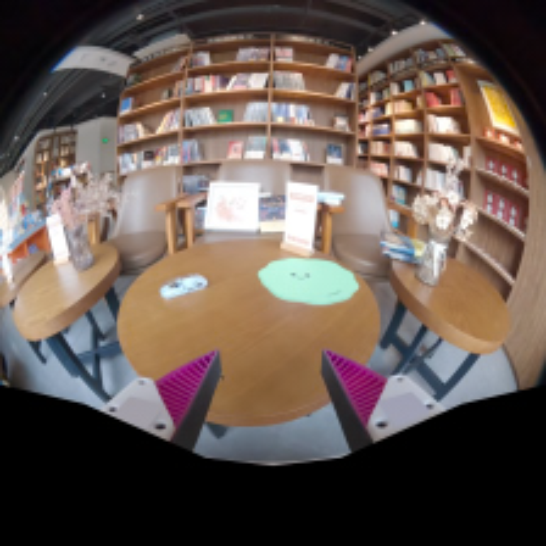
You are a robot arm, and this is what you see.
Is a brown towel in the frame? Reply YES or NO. NO
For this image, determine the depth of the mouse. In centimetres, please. About 45.3 centimeters
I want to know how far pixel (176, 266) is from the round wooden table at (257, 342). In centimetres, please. About 35.7 centimeters
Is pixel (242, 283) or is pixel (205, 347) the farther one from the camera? Pixel (242, 283)
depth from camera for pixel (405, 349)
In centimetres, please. About 85.3 centimeters
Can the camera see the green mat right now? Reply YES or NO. YES
